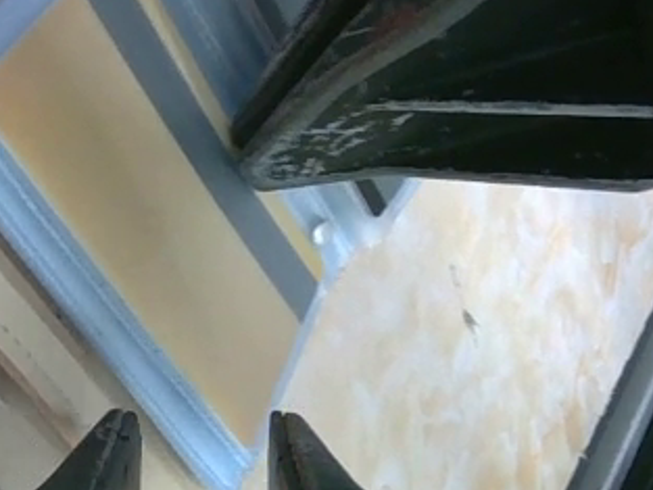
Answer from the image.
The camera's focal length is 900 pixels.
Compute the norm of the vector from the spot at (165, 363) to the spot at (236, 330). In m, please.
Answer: Approximately 0.022 meters.
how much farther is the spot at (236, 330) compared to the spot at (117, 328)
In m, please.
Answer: Approximately 0.026 meters.
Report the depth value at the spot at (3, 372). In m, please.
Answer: Approximately 0.146 meters.
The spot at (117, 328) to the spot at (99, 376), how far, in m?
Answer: Approximately 0.012 meters.
